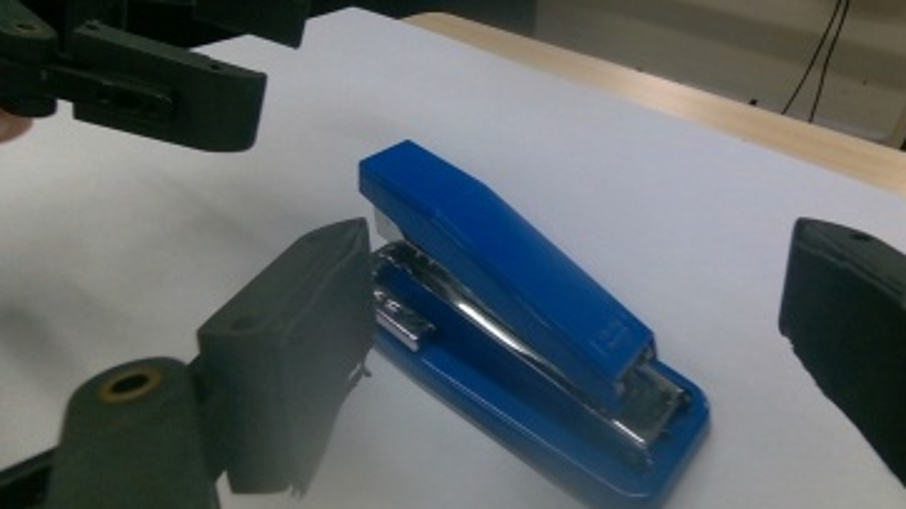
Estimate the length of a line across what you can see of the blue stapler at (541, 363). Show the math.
Real size ≈ 12.7 cm
Edge pixels: (379, 221), (676, 481)
Size in the image = √((676 - 379)² + (481 - 221)²) = 395 px
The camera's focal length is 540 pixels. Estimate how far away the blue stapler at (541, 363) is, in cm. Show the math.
Distance = focal length · real size / size in the image = 540 · 12.7 / 395 = 17.4 cm
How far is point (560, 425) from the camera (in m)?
0.16
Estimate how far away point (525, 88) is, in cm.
37.6
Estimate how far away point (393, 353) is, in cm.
18.6
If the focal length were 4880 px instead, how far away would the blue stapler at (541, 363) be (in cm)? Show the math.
Distance = focal length · real size / size in the image = 4880 · 12.7 / 395 = 156.9 cm
